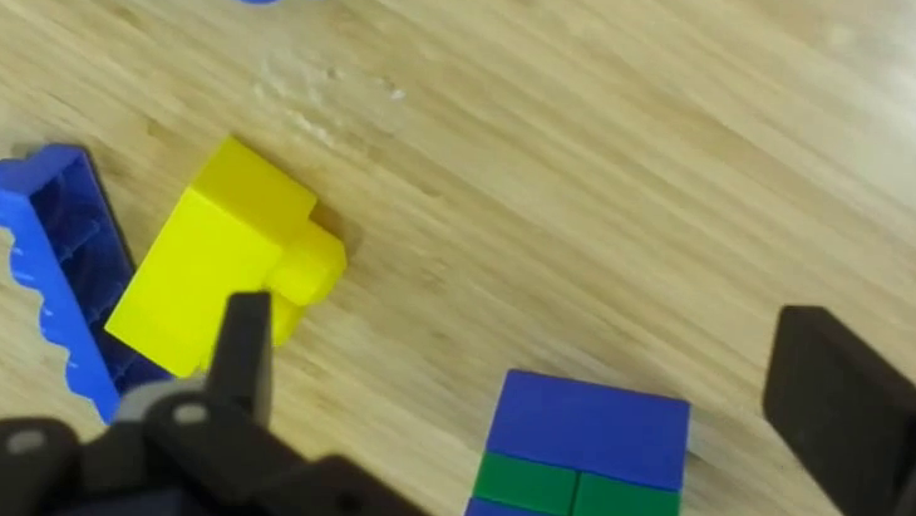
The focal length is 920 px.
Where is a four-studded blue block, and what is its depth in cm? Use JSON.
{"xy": [40, 197], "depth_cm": 33.7}
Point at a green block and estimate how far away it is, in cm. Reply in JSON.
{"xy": [531, 486], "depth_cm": 29.6}
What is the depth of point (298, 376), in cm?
39.1
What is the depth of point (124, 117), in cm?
33.4
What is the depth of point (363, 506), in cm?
9.1
